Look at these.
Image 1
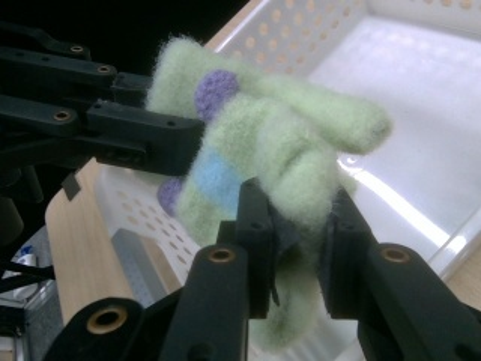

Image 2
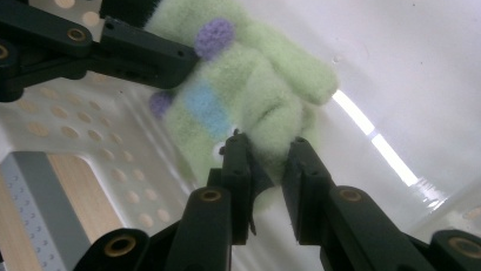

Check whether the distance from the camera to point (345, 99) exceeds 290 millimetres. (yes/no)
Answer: no
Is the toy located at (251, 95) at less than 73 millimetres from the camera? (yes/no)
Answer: no
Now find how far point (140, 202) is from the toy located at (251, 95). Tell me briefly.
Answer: About 99 millimetres, straight-line.
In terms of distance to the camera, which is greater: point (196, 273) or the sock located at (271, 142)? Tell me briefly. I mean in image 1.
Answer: The sock located at (271, 142).
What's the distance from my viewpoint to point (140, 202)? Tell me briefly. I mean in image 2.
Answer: Its depth is about 150 millimetres.
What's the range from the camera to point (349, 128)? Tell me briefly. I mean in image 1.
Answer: Roughly 92 millimetres from the viewpoint.
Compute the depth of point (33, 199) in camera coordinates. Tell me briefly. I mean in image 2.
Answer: It's roughly 102 millimetres from the lens.
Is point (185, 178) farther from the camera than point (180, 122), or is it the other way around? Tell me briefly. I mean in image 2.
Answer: Point (185, 178) is further.
